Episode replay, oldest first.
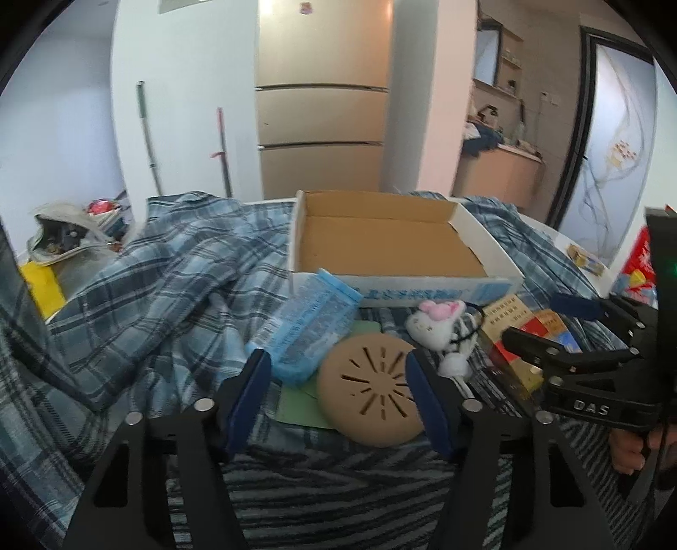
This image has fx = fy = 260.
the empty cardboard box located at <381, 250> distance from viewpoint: 31cm
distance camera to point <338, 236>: 33cm
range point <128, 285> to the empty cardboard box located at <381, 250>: 28cm
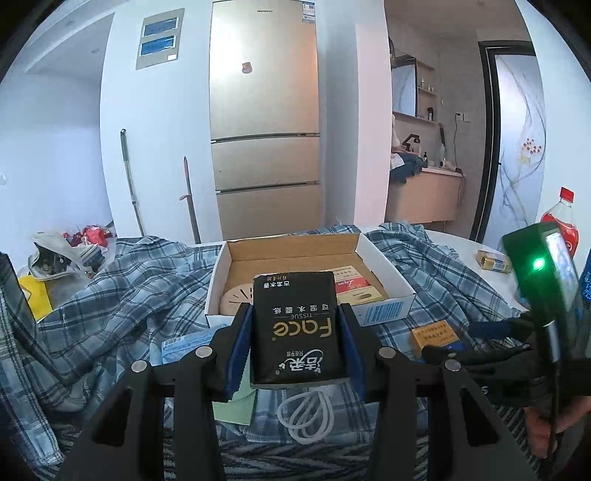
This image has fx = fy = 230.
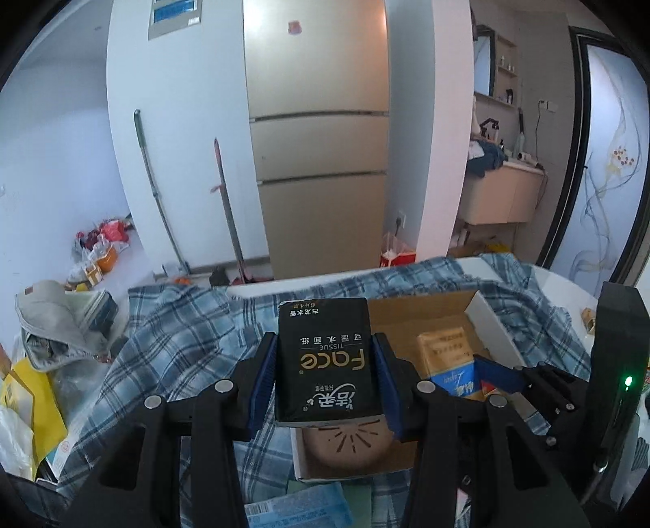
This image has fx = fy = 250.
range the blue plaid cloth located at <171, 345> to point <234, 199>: 131cm
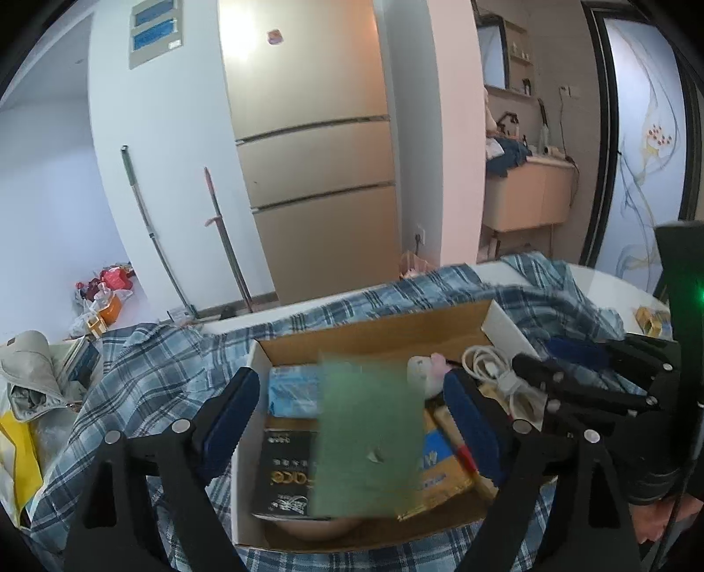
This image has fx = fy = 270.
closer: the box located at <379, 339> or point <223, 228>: the box located at <379, 339>
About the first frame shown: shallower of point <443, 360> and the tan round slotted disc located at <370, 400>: the tan round slotted disc located at <370, 400>
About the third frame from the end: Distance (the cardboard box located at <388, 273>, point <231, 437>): 28cm
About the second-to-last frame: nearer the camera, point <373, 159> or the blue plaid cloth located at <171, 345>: the blue plaid cloth located at <171, 345>
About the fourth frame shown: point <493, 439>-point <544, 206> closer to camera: point <493, 439>
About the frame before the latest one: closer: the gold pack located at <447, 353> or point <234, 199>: the gold pack located at <447, 353>
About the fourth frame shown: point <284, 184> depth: 83cm
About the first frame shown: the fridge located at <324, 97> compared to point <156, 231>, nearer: point <156, 231>
